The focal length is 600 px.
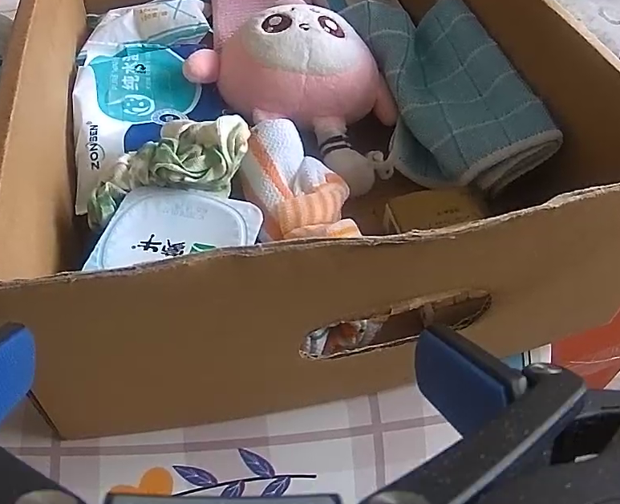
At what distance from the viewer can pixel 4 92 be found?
0.750ft

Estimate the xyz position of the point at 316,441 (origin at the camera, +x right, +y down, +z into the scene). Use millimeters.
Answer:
(5, 88, 272)

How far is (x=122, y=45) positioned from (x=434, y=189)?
0.23 m

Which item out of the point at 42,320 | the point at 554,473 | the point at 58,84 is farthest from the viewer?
the point at 58,84

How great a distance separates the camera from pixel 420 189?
0.35 meters

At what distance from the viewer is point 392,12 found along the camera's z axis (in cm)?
37.6

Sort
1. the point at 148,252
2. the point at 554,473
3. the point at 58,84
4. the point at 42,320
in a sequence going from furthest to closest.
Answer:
1. the point at 58,84
2. the point at 148,252
3. the point at 42,320
4. the point at 554,473

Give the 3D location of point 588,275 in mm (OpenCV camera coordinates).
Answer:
(126, 12, 251)

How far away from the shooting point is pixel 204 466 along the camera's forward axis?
26.0cm

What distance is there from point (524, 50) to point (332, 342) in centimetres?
20.4

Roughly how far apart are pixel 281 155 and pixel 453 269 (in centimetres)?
12.5

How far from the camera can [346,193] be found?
305 millimetres

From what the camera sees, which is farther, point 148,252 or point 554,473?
point 148,252

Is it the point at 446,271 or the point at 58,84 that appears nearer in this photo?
the point at 446,271

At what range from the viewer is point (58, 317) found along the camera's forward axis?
0.18m

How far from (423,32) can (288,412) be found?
0.27 meters

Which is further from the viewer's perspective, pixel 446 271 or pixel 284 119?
pixel 284 119

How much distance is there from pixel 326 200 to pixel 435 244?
4.18 inches

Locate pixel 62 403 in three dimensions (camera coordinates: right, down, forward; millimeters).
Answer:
(-99, 64, 227)

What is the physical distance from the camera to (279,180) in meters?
0.29

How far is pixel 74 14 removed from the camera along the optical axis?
0.40m

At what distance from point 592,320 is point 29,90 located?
30.4 centimetres

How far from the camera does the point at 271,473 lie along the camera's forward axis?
10.25 inches
